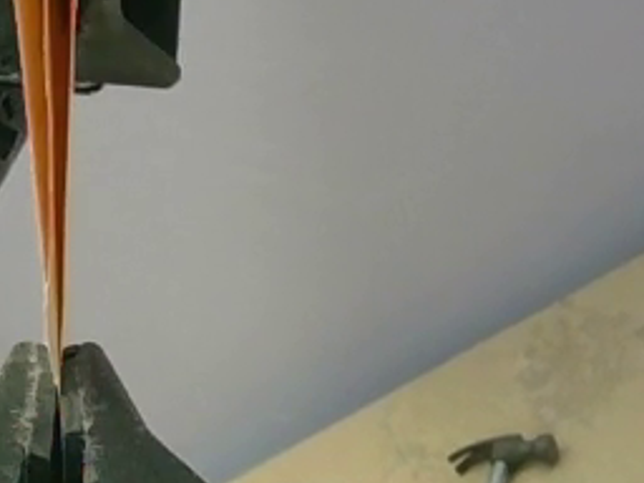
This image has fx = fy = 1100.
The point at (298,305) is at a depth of 0.86 m.
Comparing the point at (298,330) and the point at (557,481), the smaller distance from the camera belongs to the point at (557,481).
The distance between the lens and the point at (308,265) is 0.84 m.
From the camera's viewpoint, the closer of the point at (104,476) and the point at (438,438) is the point at (104,476).
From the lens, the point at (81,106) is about 0.75 m away.
